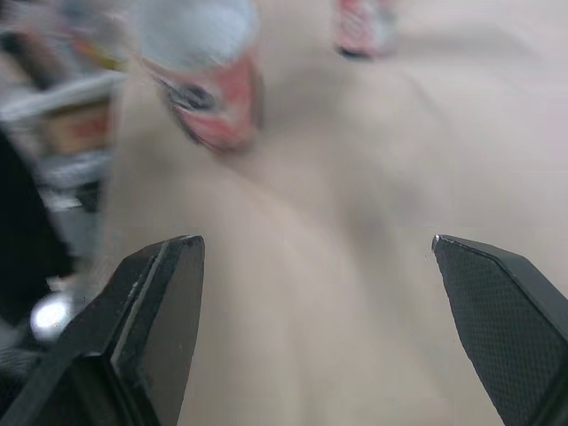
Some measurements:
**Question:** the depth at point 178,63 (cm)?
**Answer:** 18.9 cm from the camera.

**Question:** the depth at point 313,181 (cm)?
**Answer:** 26.8 cm from the camera.

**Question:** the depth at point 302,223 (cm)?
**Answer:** 24.4 cm from the camera.

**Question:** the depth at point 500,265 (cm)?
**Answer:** 7.4 cm from the camera.

